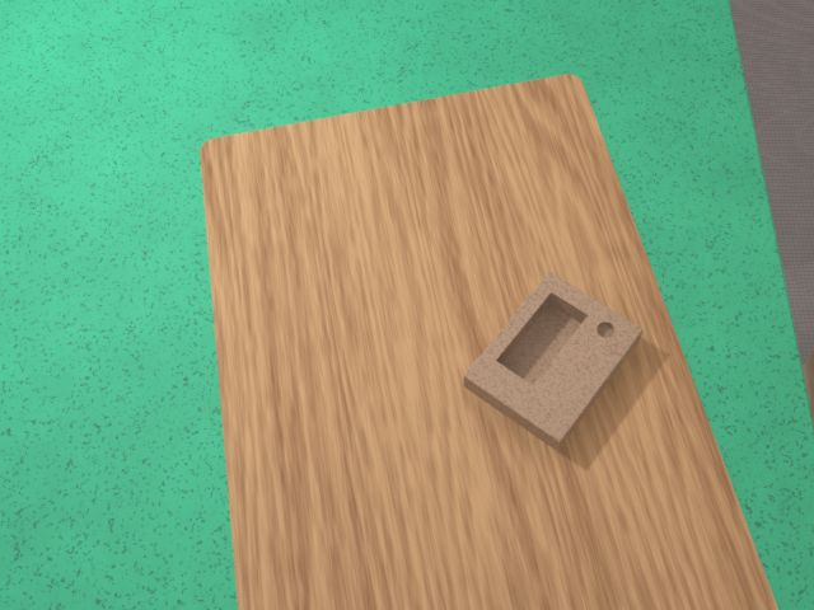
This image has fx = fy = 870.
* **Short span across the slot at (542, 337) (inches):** 1.2
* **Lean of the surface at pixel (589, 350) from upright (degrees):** 90
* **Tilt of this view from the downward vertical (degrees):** 29
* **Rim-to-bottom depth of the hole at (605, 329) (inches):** 0.2
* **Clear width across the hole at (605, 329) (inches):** 0.5
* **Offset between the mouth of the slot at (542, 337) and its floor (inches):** 0.7
